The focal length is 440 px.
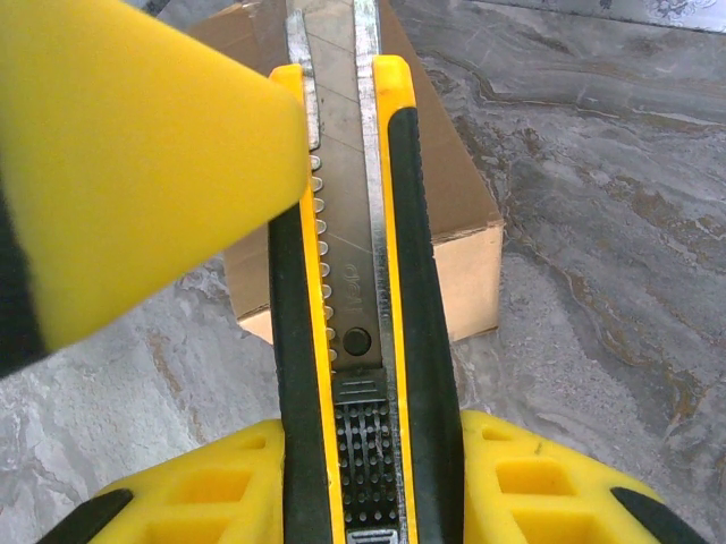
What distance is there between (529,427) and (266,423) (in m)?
0.27

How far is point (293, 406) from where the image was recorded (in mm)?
81

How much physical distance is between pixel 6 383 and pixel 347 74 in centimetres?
48.8

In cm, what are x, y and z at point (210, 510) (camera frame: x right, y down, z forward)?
(-2.2, 3.3, 6.1)

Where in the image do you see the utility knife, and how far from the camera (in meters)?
[346, 285], 0.085 meters

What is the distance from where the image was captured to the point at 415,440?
0.08 m

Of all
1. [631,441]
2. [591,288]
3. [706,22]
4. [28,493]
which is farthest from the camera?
[706,22]

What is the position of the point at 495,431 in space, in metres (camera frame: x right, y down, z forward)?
(0.025, 0.030, 0.083)

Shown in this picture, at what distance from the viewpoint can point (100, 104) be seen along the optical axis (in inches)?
1.54

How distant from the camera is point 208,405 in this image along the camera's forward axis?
36.4 cm

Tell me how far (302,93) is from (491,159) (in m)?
0.35

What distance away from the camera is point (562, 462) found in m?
0.07

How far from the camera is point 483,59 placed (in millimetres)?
462

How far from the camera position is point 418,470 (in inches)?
3.13

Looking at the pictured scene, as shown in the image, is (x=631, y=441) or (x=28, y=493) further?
(x=28, y=493)

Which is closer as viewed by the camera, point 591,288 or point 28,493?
point 591,288

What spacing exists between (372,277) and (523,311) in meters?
0.29

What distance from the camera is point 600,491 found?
6.6cm
